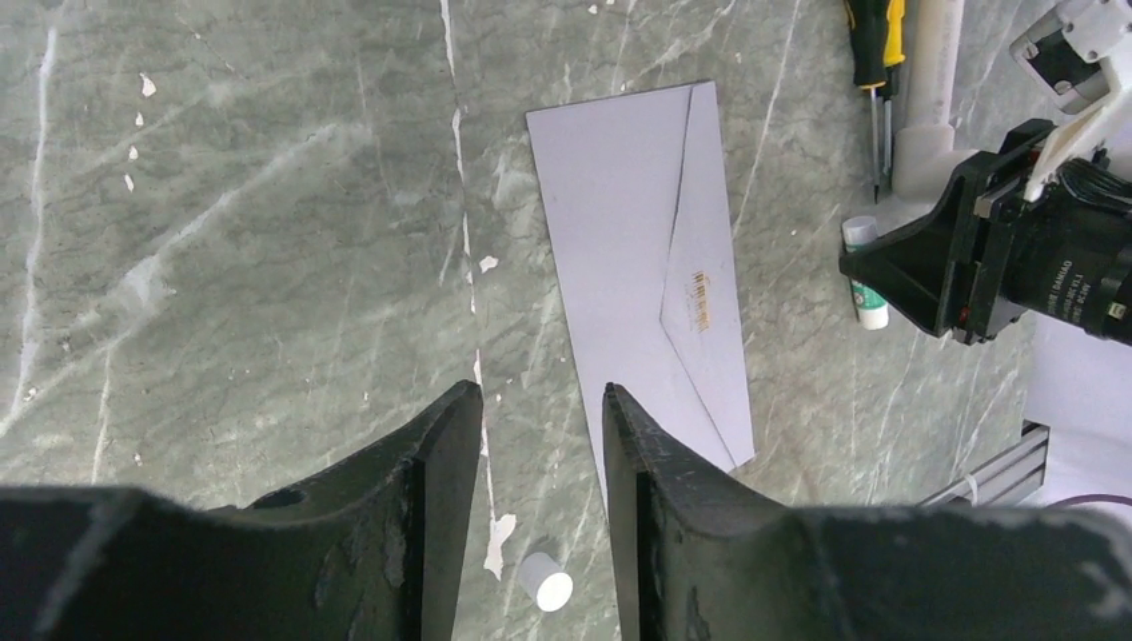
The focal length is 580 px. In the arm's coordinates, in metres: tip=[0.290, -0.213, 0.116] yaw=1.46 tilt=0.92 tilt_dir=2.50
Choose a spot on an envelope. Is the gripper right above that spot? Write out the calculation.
Envelope: at (626, 147)
Where the gripper would land: (410, 337)
Error right in the image ≈ 0.104 m
Error up in the image ≈ 0.085 m
Image right, in the arm's axes = (cos(yaw), sin(yaw)) = (cos(1.46), sin(1.46)) = (0.111, 0.994)
Image up, in the arm's axes = (-sin(yaw), cos(yaw)) = (-0.994, 0.111)
Move = error right × image right + error up × image up = 0.104 × (0.111, 0.994) + 0.085 × (-0.994, 0.111) = (-0.073, 0.113) m
Goal = tip + move = (0.290, -0.213) + (-0.073, 0.113) = (0.217, -0.100) m
Length of the move = √((-0.073)² + 0.113²) = 0.135 m
Lined up (within 0.02 m)? 0.135 ≥ 0.02, so no
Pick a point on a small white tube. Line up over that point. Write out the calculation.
Small white tube: at (547, 584)
Where the gripper would land: (410, 337)
Error right in the image ≈ 0.057 m
Error up in the image ≈ -0.119 m
Image right, in the arm's axes = (cos(yaw), sin(yaw)) = (cos(1.46), sin(1.46)) = (0.111, 0.994)
Image up, in the arm's axes = (-sin(yaw), cos(yaw)) = (-0.994, 0.111)
Move = error right × image right + error up × image up = 0.057 × (0.111, 0.994) + (-0.119) × (-0.994, 0.111) = (0.125, 0.043) m
Goal = tip + move = (0.290, -0.213) + (0.125, 0.043) = (0.415, -0.170) m
Length of the move = √(0.125² + 0.043²) = 0.132 m
Lined up already (within 0.02 m)? 0.132 ≥ 0.02, so no
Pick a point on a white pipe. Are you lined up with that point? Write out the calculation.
White pipe: at (925, 160)
Where the gripper would land: (410, 337)
Error right in the image ≈ 0.325 m
Error up in the image ≈ 0.094 m
Image right, in the arm's axes = (cos(yaw), sin(yaw)) = (cos(1.46), sin(1.46)) = (0.111, 0.994)
Image up, in the arm's axes = (-sin(yaw), cos(yaw)) = (-0.994, 0.111)
Move = error right × image right + error up × image up = 0.325 × (0.111, 0.994) + 0.094 × (-0.994, 0.111) = (-0.057, 0.333) m
Goal = tip + move = (0.290, -0.213) + (-0.057, 0.333) = (0.233, 0.120) m
Length of the move = √((-0.057)² + 0.333²) = 0.338 m
Lined up (within 0.02 m)? 0.338 ≥ 0.02, so no
